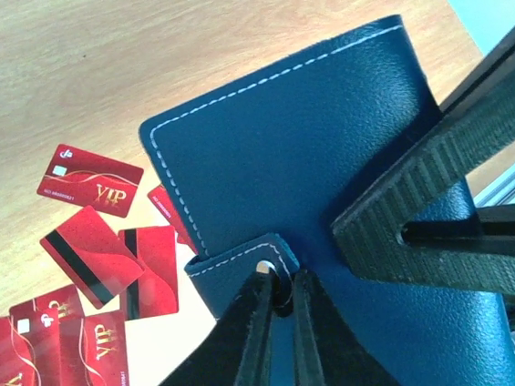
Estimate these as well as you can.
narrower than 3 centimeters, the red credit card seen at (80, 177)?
No
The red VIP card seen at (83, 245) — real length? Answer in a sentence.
That's around 8.4 centimeters.
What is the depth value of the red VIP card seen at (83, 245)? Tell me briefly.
33.7 centimeters, roughly.
